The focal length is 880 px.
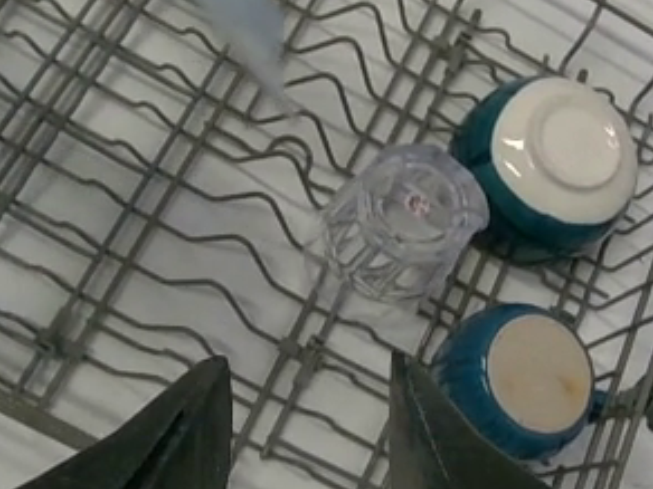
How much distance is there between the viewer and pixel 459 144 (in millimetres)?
529

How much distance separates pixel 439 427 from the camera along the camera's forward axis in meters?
0.11

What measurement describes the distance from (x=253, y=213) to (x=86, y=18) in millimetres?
156

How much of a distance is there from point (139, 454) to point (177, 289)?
1.318 ft

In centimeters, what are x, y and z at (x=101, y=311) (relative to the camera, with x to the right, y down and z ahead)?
(-12.2, 3.6, 47.8)

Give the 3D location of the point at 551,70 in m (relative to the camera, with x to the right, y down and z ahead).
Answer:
(0.152, -0.118, 0.599)

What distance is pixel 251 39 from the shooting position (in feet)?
1.03

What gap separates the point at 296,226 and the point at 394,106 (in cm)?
10.6

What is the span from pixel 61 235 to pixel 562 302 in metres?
0.30

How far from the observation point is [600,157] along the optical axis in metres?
0.50

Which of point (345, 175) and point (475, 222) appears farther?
point (345, 175)

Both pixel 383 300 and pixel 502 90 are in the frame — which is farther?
pixel 502 90

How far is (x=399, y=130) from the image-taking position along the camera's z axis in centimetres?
55.7

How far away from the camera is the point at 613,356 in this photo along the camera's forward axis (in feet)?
1.78

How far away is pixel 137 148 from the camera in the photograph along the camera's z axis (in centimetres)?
51.6

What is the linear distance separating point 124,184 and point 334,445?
19.0cm

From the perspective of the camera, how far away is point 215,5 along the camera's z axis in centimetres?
30.1

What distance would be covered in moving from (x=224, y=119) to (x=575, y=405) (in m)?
0.26

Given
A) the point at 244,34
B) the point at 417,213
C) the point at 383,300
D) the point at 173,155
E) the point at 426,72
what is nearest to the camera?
the point at 244,34

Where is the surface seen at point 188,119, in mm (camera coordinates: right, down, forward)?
(-82, -75, 529)

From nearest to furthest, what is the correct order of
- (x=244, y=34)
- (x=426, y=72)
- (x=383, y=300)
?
(x=244, y=34) < (x=383, y=300) < (x=426, y=72)

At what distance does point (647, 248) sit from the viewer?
52.2 centimetres

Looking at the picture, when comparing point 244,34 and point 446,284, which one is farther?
point 446,284
